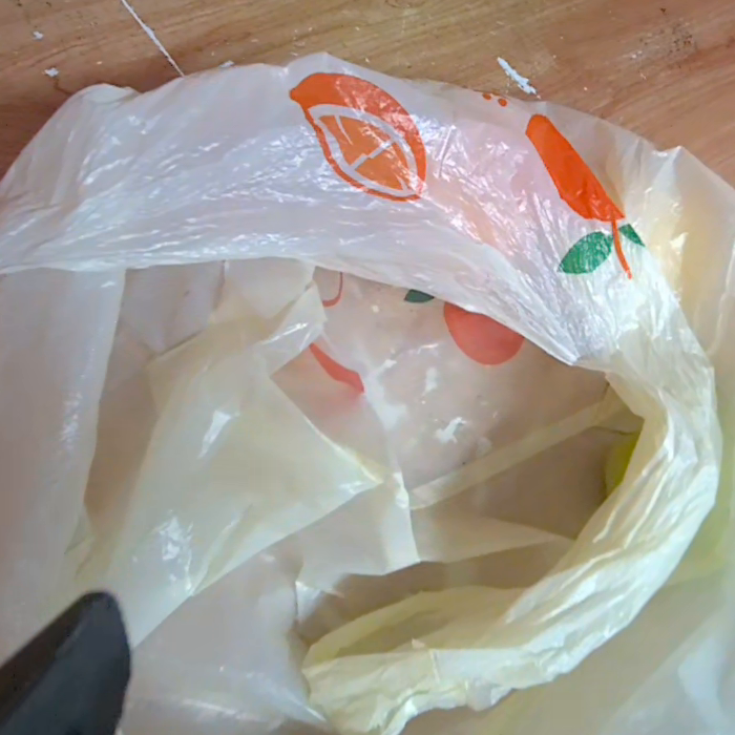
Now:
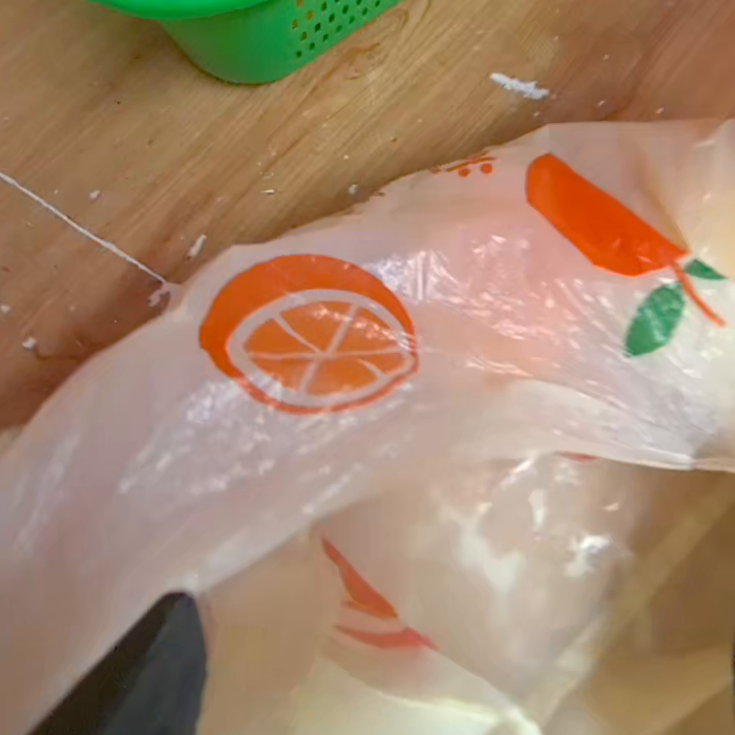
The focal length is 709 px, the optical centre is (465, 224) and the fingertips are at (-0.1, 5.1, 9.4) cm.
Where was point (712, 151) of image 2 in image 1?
[662, 161]
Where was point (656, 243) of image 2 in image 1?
[606, 203]
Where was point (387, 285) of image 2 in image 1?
[421, 136]
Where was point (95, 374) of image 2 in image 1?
[222, 76]
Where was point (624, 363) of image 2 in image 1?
[555, 275]
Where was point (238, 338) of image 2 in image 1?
[315, 112]
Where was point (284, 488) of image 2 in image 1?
[325, 221]
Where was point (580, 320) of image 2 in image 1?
[538, 229]
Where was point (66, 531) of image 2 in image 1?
[180, 165]
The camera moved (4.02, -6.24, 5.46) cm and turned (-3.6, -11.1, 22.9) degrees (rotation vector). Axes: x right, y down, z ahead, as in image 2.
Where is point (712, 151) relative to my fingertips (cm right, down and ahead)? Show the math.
In image 1: (662, 161)
Lens distortion: small
Corrected for the turn = (662, 161) rotated by (3.6, 11.1, -22.9) degrees = (766, 4)
Disparity in y = 4 − 151 = -147 px
Pixels from centre = 4 − 224 = -220 px
Depth = (focal length × move down − pixels from centre × move ahead) / disparity = (709 × (-6.24) − (-220) × 5.46) / (-147) = (-4424.16 − (-1201.2)) / (-147) = -3222.96 / (-147) = 21.9 cm
Right of the camera ≈ 7.6 cm
Down from the camera ≈ -2.1 cm
From the fingertips = (right, down, depth) − fingertips = (7.6, -2.1, 21.9) − (-0.1, 5.1, 9.4) = (7.7, -7.2, 12.5) cm
If I closed now, would that point be between the fingertips? no
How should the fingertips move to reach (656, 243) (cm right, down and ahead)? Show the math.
In image 1: (606, 203)
Lens distortion: small
Corrected for the turn = (606, 203) rotated by (3.6, 11.1, -22.9) degrees = (724, 72)
Disparity in y = 72 − 243 = -171 px
Pixels from centre = 72 − 224 = -152 px
Depth = (focal length × move down − pixels from centre × move ahead) / disparity = (709 × (-6.24) − (-152) × 5.46) / (-171) = (-4424.16 − (-829.92)) / (-171) = -3594.24 / (-171) = 21.0 cm
Right of the camera = (x − centre x) × depth / focal length = (656 − 465) × 21.0 / 709 = 5.7 cm
Down from the camera = (y − centre y) × depth / focal length = (243 − 224) × 21.0 / 709 = 0.6 cm
From the fingertips = (right, down, depth) − fingertips = (5.7, 0.6, 21.0) − (-0.1, 5.1, 9.4) = (5.8, -4.5, 11.6) cm
If I closed now, would that point be between the fingertips? no
